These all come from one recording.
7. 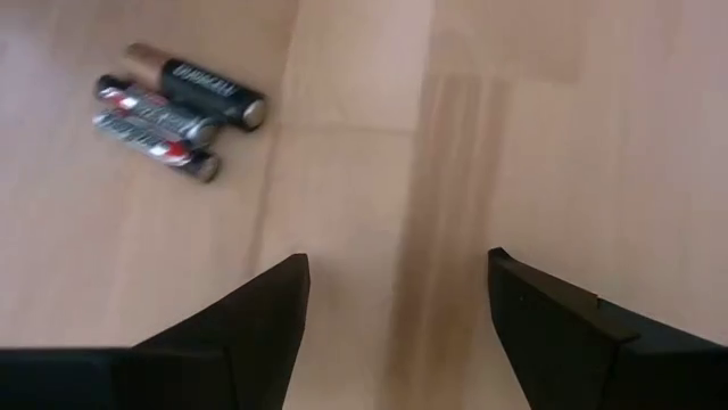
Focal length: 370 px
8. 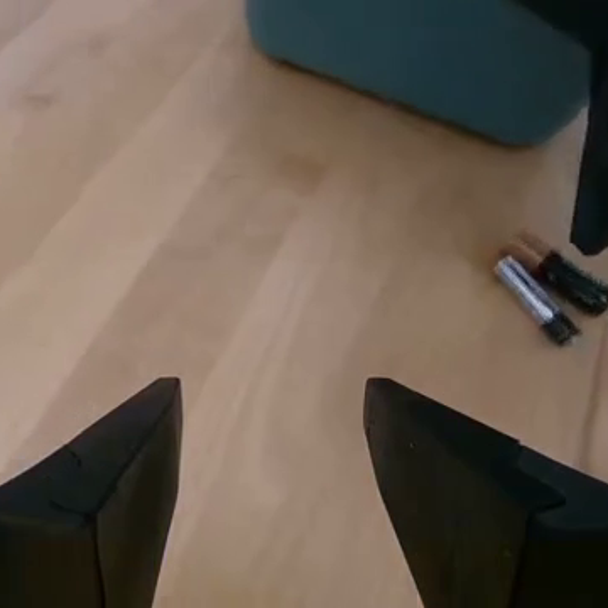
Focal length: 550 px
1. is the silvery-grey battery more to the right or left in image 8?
right
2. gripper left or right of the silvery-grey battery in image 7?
right
